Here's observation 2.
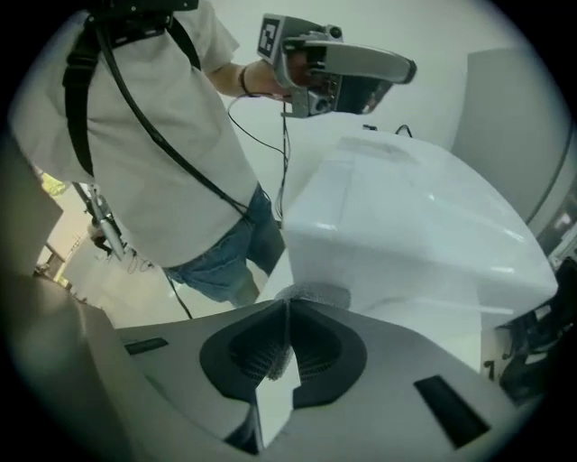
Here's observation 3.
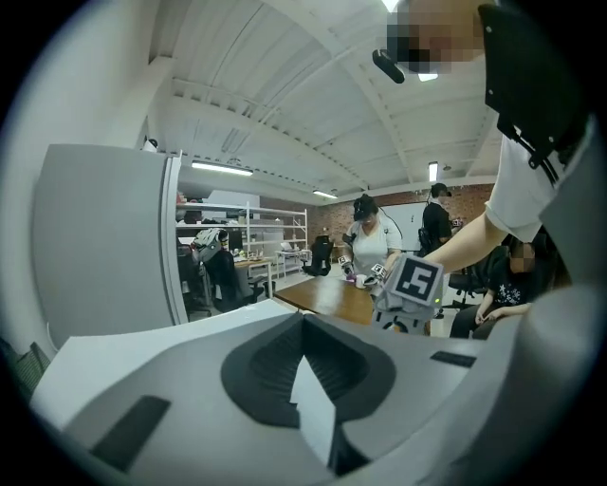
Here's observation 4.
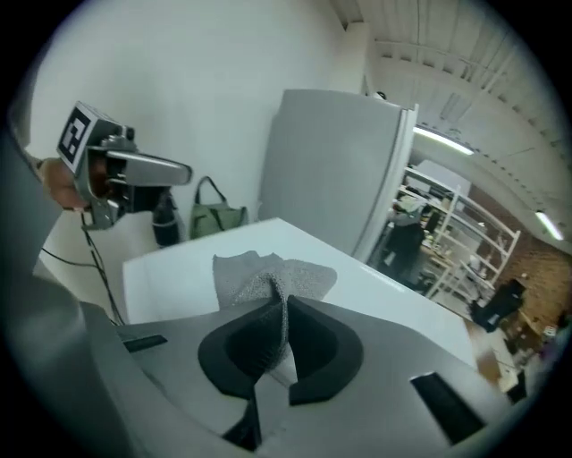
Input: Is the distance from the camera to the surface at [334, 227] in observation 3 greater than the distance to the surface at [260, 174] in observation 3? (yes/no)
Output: Yes
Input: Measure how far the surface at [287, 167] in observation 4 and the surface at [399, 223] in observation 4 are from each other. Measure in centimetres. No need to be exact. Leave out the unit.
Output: 125
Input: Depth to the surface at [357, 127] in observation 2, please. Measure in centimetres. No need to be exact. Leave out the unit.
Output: 68
